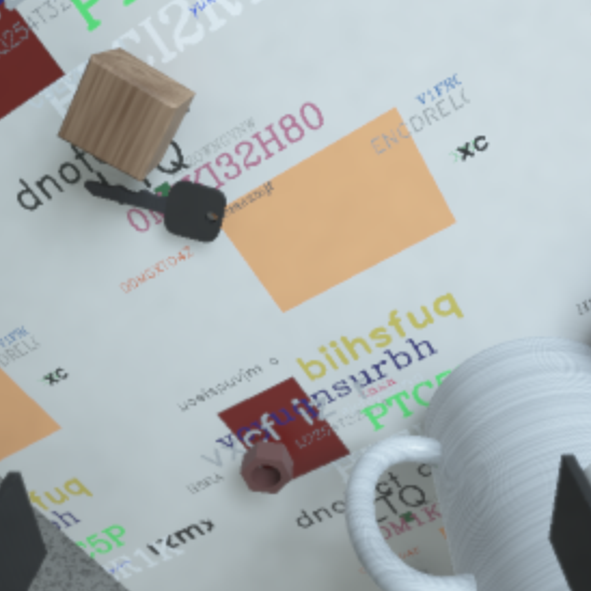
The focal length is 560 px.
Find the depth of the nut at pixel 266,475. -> 25.5 centimeters
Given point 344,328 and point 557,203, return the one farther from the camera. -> point 344,328
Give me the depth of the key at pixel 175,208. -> 19.6 centimeters
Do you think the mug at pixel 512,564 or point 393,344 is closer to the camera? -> the mug at pixel 512,564
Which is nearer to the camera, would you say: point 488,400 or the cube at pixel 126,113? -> the cube at pixel 126,113
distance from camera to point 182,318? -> 22.2 centimeters
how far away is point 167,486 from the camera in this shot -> 26.6 centimeters
